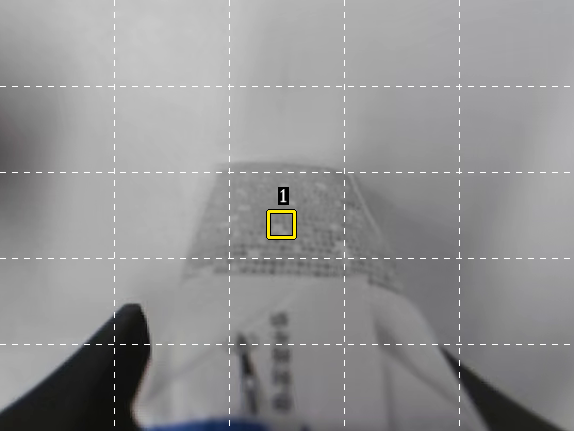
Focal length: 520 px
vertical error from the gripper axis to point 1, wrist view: 0.040 meters up
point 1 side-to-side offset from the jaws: 0.004 meters right
